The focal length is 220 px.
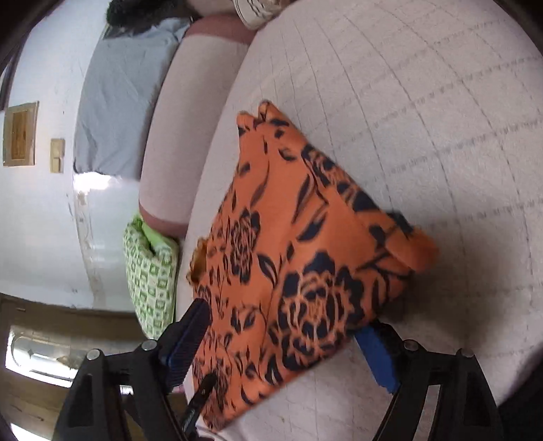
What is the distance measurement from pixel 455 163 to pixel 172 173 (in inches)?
27.64

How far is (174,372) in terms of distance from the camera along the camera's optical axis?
0.062 metres

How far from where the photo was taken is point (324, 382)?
0.386 ft

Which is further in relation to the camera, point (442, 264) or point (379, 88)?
point (379, 88)

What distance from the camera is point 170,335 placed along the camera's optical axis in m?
0.075

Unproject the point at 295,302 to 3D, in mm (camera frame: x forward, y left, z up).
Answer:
(117, -14, -46)

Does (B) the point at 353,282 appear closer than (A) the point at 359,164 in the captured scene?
Yes

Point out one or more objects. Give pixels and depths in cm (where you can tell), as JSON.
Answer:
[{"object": "bed cover", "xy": [431, 117], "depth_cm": 8.1}, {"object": "bolster", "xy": [175, 152], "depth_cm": 60.1}, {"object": "wall", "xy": [45, 222]}, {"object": "pillow", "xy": [150, 275], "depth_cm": 66.2}]

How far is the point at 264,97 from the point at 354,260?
281mm

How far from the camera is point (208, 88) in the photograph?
0.521 m

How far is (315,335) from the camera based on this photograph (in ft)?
0.324

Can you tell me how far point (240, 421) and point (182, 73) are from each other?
2.674 ft

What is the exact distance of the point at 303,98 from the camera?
0.631ft

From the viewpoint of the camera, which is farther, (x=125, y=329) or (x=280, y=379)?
(x=125, y=329)

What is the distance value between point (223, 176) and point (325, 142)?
0.268 meters

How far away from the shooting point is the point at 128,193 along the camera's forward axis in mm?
859

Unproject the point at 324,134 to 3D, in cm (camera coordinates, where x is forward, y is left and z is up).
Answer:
(16.0, -4.1, 6.9)

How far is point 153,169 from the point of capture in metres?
0.636
